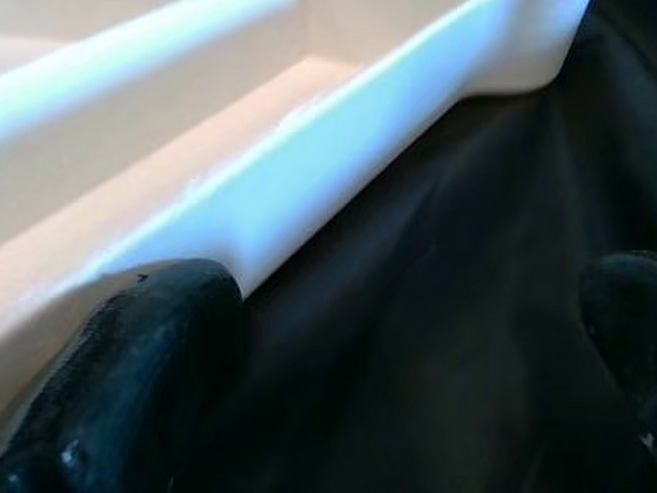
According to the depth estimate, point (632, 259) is 8.8 cm from the camera.
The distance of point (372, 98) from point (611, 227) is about 7.4 cm.
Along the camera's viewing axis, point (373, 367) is 11.9 cm out.
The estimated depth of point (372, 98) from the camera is 12.5 cm.
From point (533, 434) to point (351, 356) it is 3.7 cm.
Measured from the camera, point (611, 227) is 14.9 cm away.
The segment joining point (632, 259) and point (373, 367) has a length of 5.3 cm.
